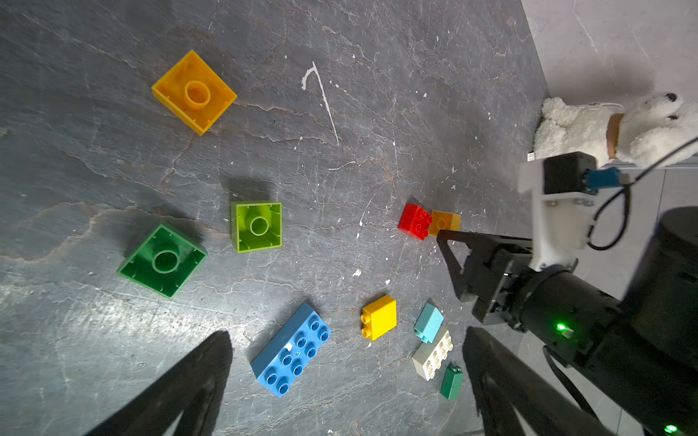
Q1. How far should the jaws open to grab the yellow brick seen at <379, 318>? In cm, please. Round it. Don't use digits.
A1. four centimetres

